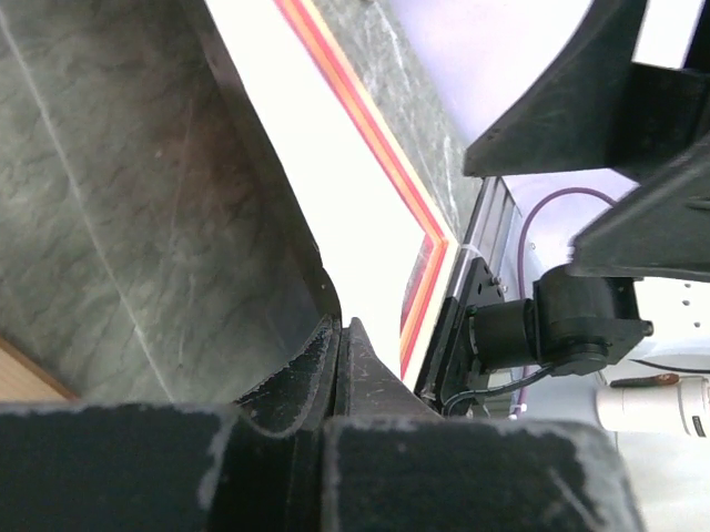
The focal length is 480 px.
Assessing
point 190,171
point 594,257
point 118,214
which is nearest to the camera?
point 594,257

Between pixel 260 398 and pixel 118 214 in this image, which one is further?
pixel 118 214

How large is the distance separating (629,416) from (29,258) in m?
0.840

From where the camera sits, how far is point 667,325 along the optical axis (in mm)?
362

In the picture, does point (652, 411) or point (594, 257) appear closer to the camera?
point (594, 257)

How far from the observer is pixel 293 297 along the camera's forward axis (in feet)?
0.994

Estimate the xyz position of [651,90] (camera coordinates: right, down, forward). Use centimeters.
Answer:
(13.0, -7.7, 20.5)

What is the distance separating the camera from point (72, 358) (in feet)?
0.645

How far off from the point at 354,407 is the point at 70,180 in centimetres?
19.6

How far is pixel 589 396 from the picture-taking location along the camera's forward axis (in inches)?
30.70

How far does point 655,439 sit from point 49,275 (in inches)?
57.25

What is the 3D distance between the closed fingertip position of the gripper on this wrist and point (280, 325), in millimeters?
147

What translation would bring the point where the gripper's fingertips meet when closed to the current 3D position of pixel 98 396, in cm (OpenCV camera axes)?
(-10.4, 3.6, 5.1)

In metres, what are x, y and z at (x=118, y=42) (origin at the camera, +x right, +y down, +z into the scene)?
(-0.123, -0.116, 0.249)

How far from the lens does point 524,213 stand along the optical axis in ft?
2.303

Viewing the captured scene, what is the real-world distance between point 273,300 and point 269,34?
7.21 inches

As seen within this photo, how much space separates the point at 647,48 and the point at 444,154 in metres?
0.237

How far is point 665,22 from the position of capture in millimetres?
480

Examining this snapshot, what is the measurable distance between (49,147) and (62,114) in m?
0.019

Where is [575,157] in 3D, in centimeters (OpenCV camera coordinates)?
(10.6, -5.2, 22.7)

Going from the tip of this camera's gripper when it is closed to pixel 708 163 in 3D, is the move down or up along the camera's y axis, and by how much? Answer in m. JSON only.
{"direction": "up", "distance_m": 0.046}

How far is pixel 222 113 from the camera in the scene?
0.293 metres

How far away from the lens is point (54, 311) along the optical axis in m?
0.196

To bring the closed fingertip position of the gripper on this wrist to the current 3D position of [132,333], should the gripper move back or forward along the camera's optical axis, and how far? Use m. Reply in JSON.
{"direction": "forward", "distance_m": 0.069}

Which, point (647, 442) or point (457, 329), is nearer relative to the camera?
point (457, 329)

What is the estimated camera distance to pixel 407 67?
524 millimetres

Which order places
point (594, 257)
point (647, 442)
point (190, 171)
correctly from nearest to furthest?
point (594, 257) < point (190, 171) < point (647, 442)
